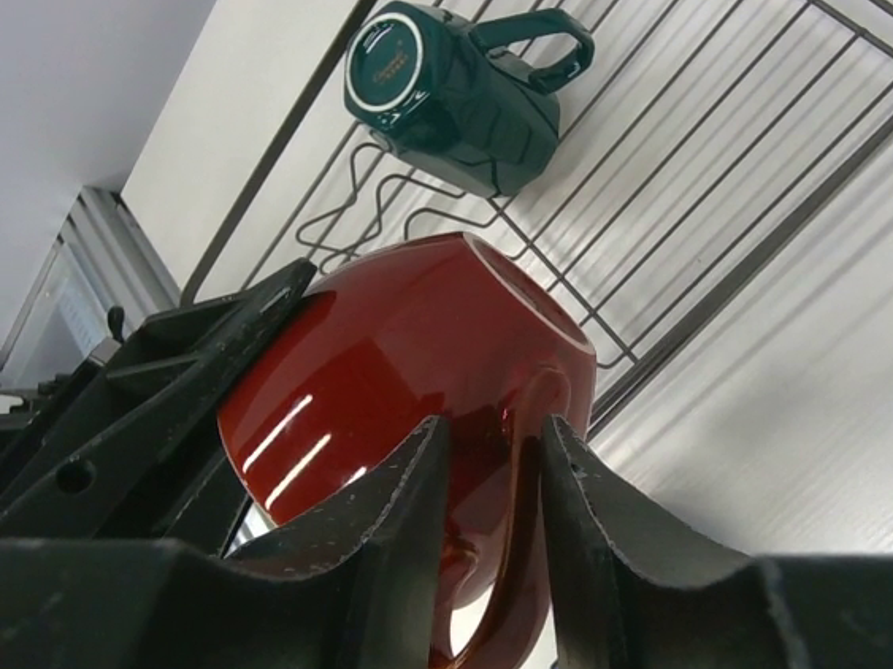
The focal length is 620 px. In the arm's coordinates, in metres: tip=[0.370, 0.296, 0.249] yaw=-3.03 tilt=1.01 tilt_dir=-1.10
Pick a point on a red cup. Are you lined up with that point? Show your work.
Red cup: at (432, 325)
Where the gripper would land if lowered vertically: (498, 426)
Error right in the image: about -0.016 m
Error up in the image: about 0.025 m
Image right, in the arm's axes = (cos(yaw), sin(yaw)) = (cos(-3.03), sin(-3.03)) = (-0.994, -0.111)
Image up, in the arm's axes = (-sin(yaw), cos(yaw)) = (0.111, -0.994)
Move = error right * image right + error up * image up = -0.016 * (-0.994, -0.111) + 0.025 * (0.111, -0.994) = (0.019, -0.023) m
New position = tip + move = (0.370, 0.296) + (0.019, -0.023) = (0.389, 0.273) m
Distance to move = sqrt(0.019^2 + (-0.023)^2) = 0.030 m
Lined up (within 0.02 m)? 0.030 >= 0.02, so no
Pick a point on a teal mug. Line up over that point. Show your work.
Teal mug: at (452, 103)
Where the gripper would land if lowered vertically: (498, 426)
Error right in the image: about -0.088 m
Error up in the image: about 0.142 m
Image right, in the arm's axes = (cos(yaw), sin(yaw)) = (cos(-3.03), sin(-3.03)) = (-0.994, -0.111)
Image up, in the arm's axes = (-sin(yaw), cos(yaw)) = (0.111, -0.994)
Move = error right * image right + error up * image up = -0.088 * (-0.994, -0.111) + 0.142 * (0.111, -0.994) = (0.103, -0.131) m
New position = tip + move = (0.370, 0.296) + (0.103, -0.131) = (0.473, 0.165) m
Distance to move = sqrt(0.103^2 + (-0.131)^2) = 0.167 m
Lined up before moving (within 0.02 m)? 0.167 >= 0.02, so no
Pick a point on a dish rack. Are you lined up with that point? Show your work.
Dish rack: at (749, 80)
Where the gripper would land if lowered vertically: (498, 426)
Error right in the image: about 0.034 m
Error up in the image: about 0.173 m
Image right, in the arm's axes = (cos(yaw), sin(yaw)) = (cos(-3.03), sin(-3.03)) = (-0.994, -0.111)
Image up, in the arm's axes = (-sin(yaw), cos(yaw)) = (0.111, -0.994)
Move = error right * image right + error up * image up = 0.034 * (-0.994, -0.111) + 0.173 * (0.111, -0.994) = (-0.015, -0.176) m
New position = tip + move = (0.370, 0.296) + (-0.015, -0.176) = (0.355, 0.120) m
Distance to move = sqrt((-0.015)^2 + (-0.176)^2) = 0.177 m
Lined up (within 0.02 m)? 0.177 >= 0.02, so no
